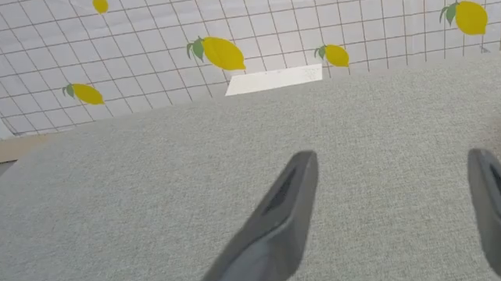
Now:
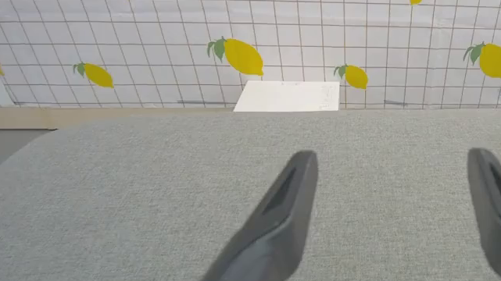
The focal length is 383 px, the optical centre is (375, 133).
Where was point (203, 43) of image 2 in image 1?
[182, 46]
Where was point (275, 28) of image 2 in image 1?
[248, 19]
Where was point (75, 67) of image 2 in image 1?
[64, 89]
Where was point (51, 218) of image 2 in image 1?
[42, 215]
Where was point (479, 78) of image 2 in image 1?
[459, 38]
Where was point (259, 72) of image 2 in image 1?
[241, 66]
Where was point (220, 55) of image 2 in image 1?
[200, 55]
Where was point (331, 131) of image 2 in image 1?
[298, 99]
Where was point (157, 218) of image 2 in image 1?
[137, 198]
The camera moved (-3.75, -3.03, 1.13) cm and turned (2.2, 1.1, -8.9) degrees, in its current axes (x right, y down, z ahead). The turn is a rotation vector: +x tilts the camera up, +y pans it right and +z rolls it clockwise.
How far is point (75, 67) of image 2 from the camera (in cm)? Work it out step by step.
Same point in image 1: (64, 89)
Lens distortion: too large to triangulate
Estimated depth ≈ 86.9 cm
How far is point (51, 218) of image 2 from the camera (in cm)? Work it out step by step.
Same point in image 1: (42, 215)
Lens distortion: too large to triangulate
Estimated depth ≈ 28.5 cm
